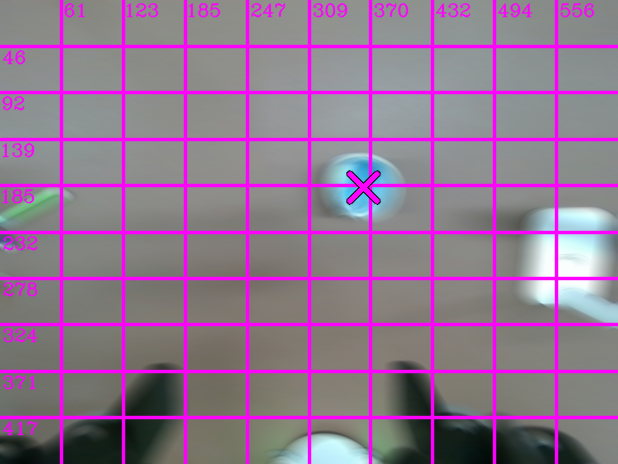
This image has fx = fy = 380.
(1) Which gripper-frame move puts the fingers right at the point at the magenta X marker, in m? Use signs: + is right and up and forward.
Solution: [0.093, 0.081, 0.408]
